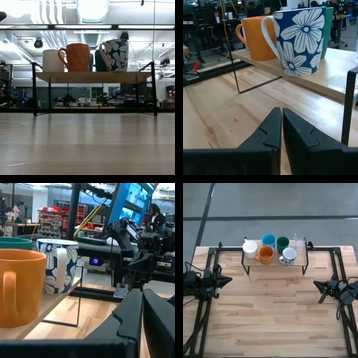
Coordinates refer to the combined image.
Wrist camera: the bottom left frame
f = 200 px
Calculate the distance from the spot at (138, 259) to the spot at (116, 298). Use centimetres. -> My estimate is 14.1 cm.
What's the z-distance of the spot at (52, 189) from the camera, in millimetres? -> Somewhere near 4399 mm.
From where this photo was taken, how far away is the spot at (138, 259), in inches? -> Its depth is about 24.1 in.
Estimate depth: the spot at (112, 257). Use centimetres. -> It's 75.4 cm away.
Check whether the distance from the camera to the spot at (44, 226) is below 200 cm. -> No.
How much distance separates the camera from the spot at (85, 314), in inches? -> Its depth is about 21.3 in.
